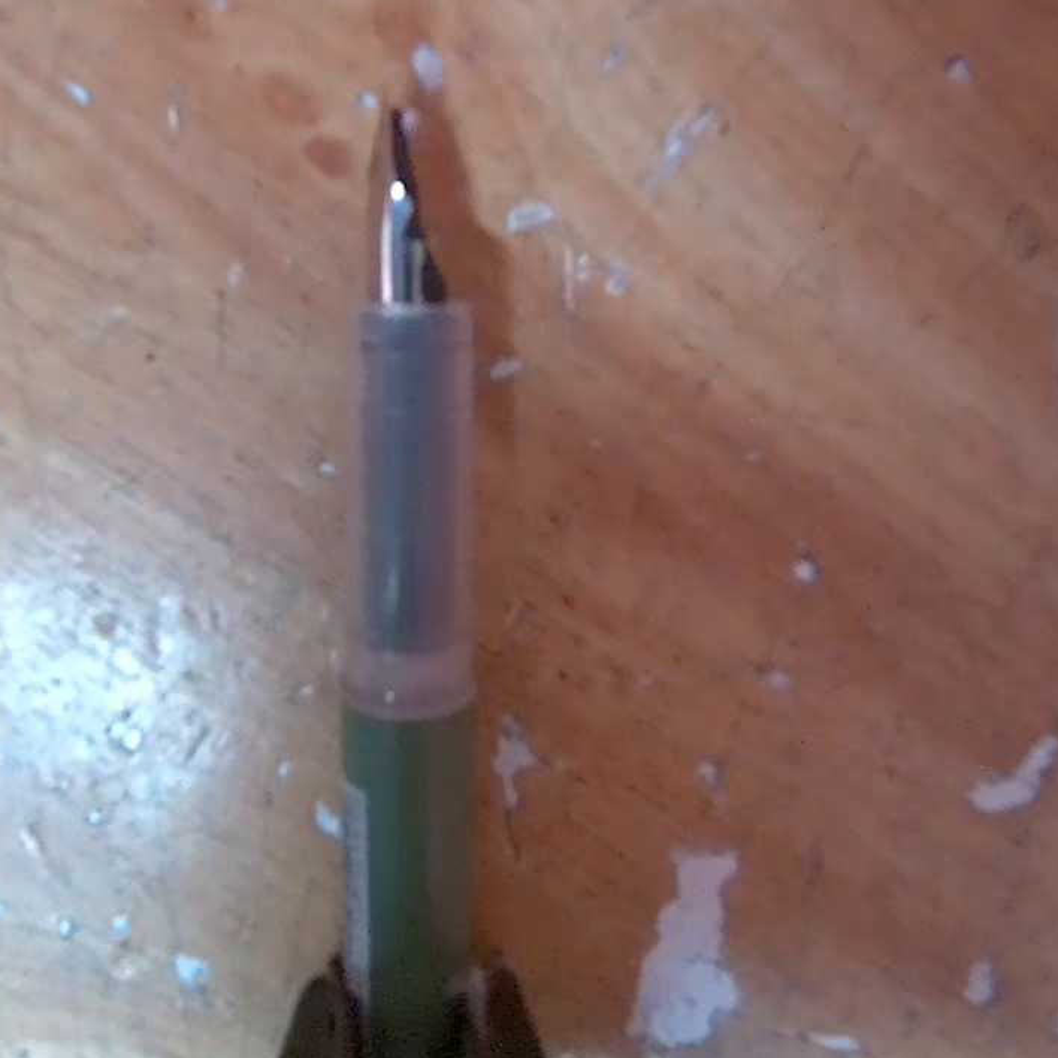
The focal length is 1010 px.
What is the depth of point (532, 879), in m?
0.095
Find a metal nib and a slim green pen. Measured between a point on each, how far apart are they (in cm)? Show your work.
Metal nib: pixel (407, 275), depth ≈ 8.5 cm
Slim green pen: pixel (407, 623), depth ≈ 8.6 cm
Gap across the image ≈ 2.8 cm
Depth gap = 8.6 - 8.5 = 0.1 cm
Distance = √(gap across the image² + depth gap²) = √(2.8² + 0.1²) = 2.8 cm
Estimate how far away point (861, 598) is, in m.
0.089
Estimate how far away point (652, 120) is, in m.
0.083
